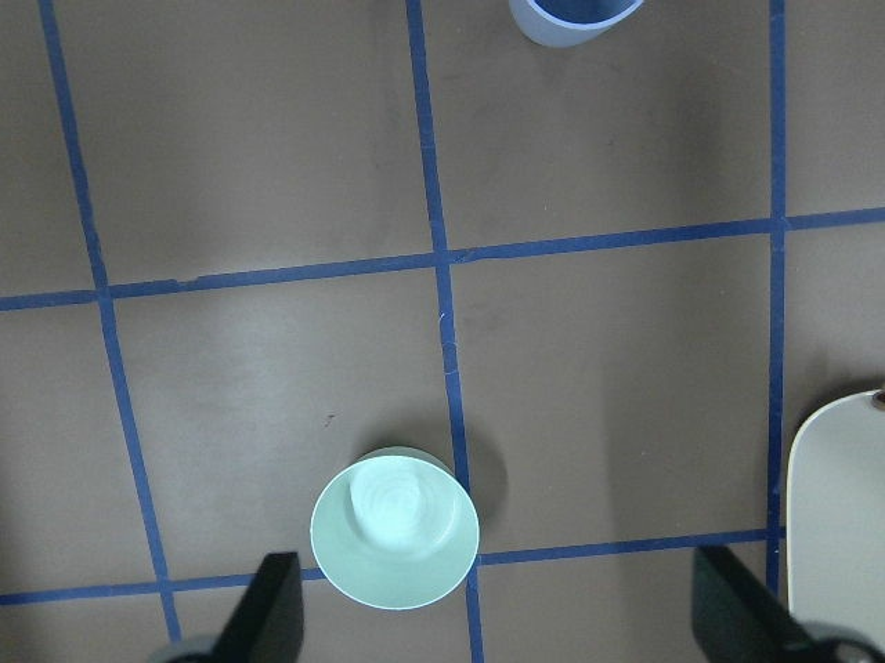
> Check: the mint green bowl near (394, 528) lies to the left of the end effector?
yes
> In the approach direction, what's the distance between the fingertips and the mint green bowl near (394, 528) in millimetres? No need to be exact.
325
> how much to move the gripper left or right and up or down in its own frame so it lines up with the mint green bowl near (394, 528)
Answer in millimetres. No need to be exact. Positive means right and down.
-52, 131
